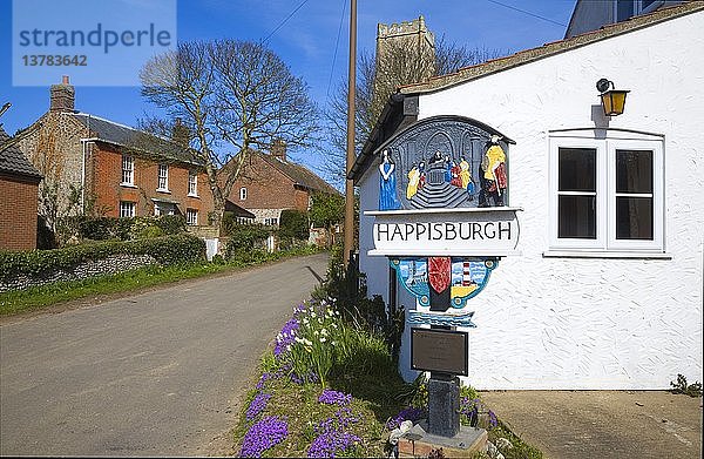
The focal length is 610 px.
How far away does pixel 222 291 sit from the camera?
18.2 metres

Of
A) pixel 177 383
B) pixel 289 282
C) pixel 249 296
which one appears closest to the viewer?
pixel 177 383

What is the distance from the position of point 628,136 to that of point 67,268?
15.3 meters

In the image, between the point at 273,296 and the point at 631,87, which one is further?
the point at 273,296

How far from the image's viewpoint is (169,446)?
17.3ft

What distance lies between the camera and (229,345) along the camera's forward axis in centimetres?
1021

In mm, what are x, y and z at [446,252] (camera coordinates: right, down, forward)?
(730, 181, 4719)

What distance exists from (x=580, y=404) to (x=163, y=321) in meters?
8.87

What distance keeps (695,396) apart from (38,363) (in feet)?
27.7

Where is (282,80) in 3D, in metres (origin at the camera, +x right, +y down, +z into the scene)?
(-3.61, -7.72, 31.62)

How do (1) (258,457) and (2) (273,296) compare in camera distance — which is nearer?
(1) (258,457)

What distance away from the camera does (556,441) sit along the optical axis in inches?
210

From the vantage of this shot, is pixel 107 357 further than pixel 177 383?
Yes

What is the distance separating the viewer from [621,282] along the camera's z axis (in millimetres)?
6949

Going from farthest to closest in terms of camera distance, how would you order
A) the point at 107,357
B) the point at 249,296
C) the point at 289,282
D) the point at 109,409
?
1. the point at 289,282
2. the point at 249,296
3. the point at 107,357
4. the point at 109,409

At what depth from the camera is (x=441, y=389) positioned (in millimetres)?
4637

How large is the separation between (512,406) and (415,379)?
106 cm

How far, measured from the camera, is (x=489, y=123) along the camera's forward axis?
701cm

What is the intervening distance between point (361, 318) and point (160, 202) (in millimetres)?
27837

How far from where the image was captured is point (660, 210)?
704 centimetres

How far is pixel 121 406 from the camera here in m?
6.49

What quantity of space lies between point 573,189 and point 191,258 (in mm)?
20967

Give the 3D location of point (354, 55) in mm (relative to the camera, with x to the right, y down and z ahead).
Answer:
(74, -4367, 15359)
